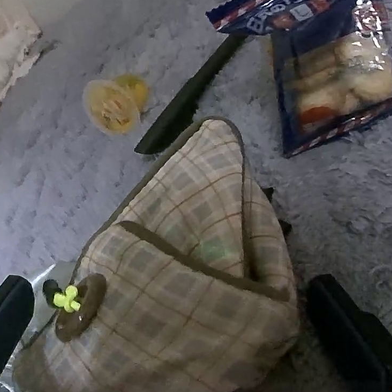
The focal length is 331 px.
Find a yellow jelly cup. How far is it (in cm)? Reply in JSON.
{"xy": [116, 104], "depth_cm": 21.4}
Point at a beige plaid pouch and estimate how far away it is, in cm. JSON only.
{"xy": [186, 278], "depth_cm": 9.0}
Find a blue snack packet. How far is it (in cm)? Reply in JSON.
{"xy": [325, 48], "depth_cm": 11.2}
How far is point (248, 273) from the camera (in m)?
0.095
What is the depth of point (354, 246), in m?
0.098
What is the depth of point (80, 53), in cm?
44.7
